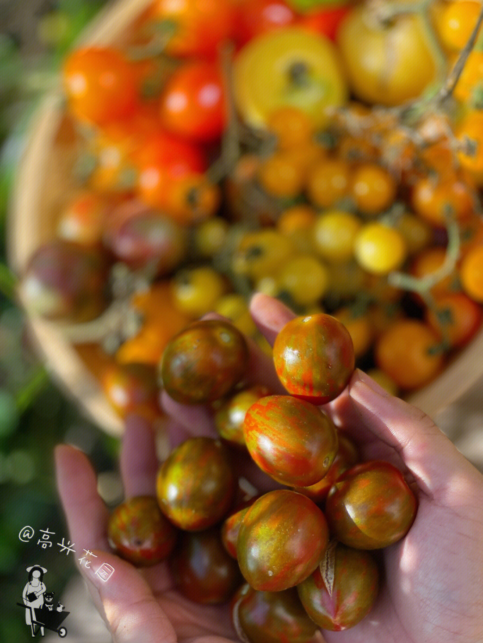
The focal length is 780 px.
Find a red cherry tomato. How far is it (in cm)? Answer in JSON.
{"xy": [314, 357], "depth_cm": 24.1}
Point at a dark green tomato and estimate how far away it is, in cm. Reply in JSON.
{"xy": [280, 540], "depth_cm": 22.9}
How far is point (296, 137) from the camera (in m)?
0.340
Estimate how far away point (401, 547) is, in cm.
24.6
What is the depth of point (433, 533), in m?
0.238
